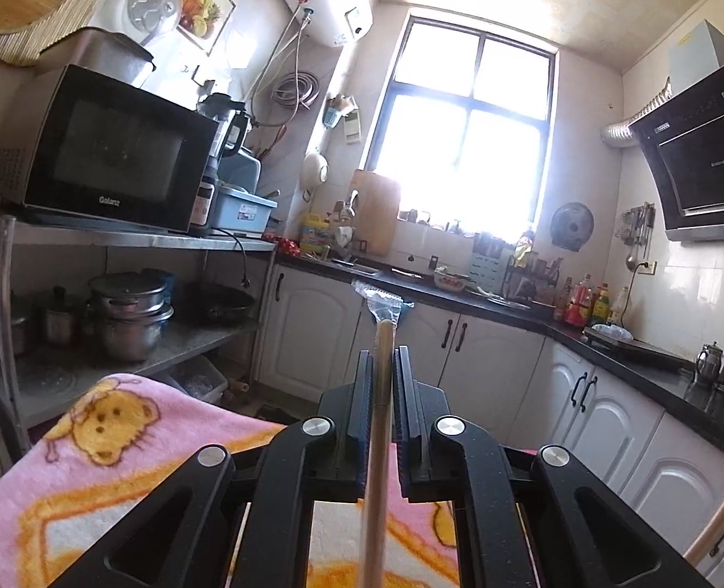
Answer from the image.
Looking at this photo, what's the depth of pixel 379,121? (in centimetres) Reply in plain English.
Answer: Pixel 379,121 lies at roughly 198 cm from the camera.
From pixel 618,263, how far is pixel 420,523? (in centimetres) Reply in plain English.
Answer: The Euclidean distance from pixel 618,263 to pixel 420,523 measures 197 cm.
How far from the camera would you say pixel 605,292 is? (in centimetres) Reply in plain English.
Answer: The depth of pixel 605,292 is 148 cm.
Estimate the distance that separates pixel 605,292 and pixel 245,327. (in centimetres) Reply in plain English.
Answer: The 3D distance between pixel 605,292 and pixel 245,327 comes to 180 cm.
